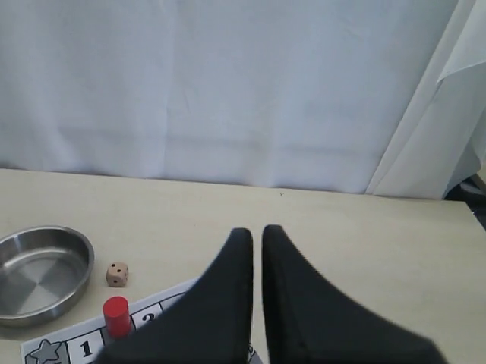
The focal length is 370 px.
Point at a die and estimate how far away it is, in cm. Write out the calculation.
Position in the image: (117, 272)
Endpoints: (117, 262), (117, 287)
Size in pixels = 287 - 262 = 25 px
Actual size ≈ 4.0 cm
Distance from the camera = focal length × actual size / size in pixels = 370 × 4.0 / 25 = 59.2 cm
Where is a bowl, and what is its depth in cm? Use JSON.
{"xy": [46, 261], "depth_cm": 65.1}
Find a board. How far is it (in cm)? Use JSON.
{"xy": [77, 344], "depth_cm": 54.1}
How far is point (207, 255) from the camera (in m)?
0.696
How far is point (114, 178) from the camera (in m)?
0.853
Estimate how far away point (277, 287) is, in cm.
8.1
